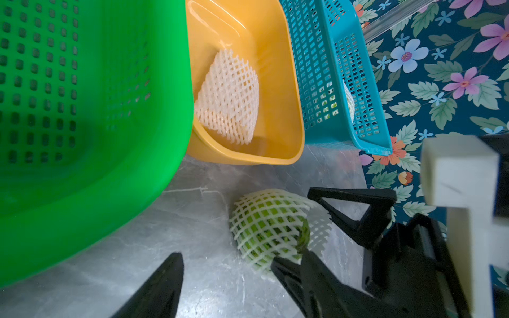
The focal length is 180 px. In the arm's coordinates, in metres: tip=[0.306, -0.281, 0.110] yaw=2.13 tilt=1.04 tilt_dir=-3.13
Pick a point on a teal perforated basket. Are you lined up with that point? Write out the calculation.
Teal perforated basket: pixel (325, 69)
Spot straight below the gripper: (177, 248)
Offset right in the picture ≈ 0.157 m
Offset up in the picture ≈ 0.228 m
Picture right, in the arm's axes = (cos(yaw), sin(yaw)) = (cos(2.13), sin(2.13)) = (-0.531, 0.848)
Picture up, in the arm's axes = (-sin(yaw), cos(yaw)) = (-0.848, -0.531)
Move = offset right × picture right + offset up × picture up = 0.157 × (-0.531, 0.848) + 0.228 × (-0.848, -0.531) = (-0.277, 0.012) m
Target = tip + move = (0.306, -0.281) + (-0.277, 0.012) = (0.029, -0.269) m
Distance to move = √((-0.277)² + 0.012²) = 0.277 m
Lined up (within 0.02 m)? 0.277 ≥ 0.02, so no
